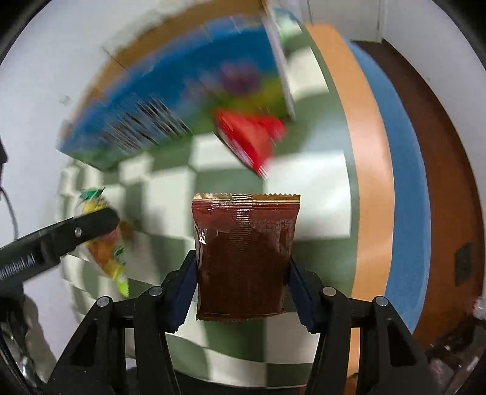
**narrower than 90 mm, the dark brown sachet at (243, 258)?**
Yes

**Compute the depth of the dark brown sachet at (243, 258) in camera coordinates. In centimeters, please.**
10.2

